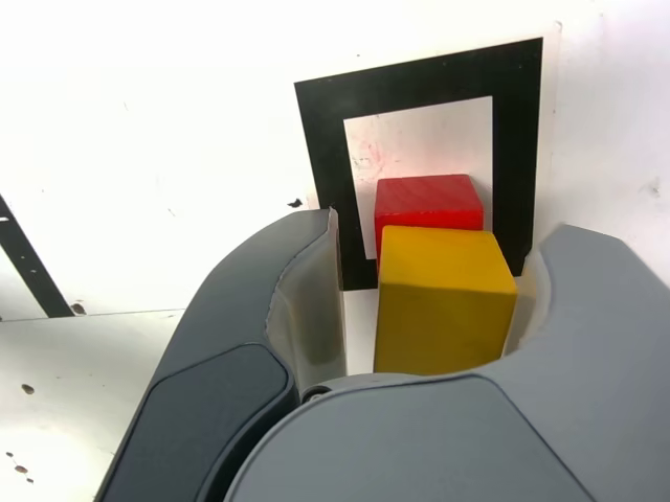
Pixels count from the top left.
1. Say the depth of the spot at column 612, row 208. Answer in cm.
The spot at column 612, row 208 sits about 18.0 centimetres away.
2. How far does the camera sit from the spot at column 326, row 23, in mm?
Close to 158 millimetres.
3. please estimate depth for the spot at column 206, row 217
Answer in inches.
I'd estimate 8.1 inches.
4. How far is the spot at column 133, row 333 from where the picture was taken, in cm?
It's roughly 25.4 centimetres from the lens.
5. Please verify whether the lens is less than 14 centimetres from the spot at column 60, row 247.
No.
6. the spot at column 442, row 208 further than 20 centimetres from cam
No.
